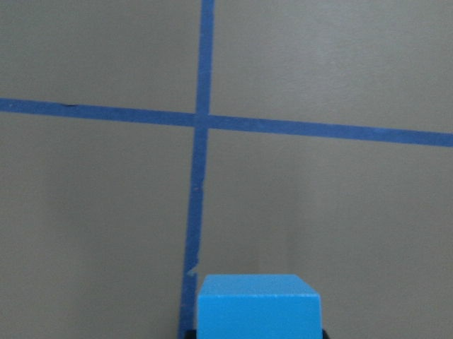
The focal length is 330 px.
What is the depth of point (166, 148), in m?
0.223
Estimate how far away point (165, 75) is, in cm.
22.8
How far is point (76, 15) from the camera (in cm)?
23.2
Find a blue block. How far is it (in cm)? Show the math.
Location: (241, 306)
Edge pixels: (198, 306), (320, 306)
Span in pixels = 320 - 198 = 122 px
Real span ~ 4.8 cm
Depth = focal length * real span / span in pixels = 330 * 4.8 / 122 = 13.0 cm
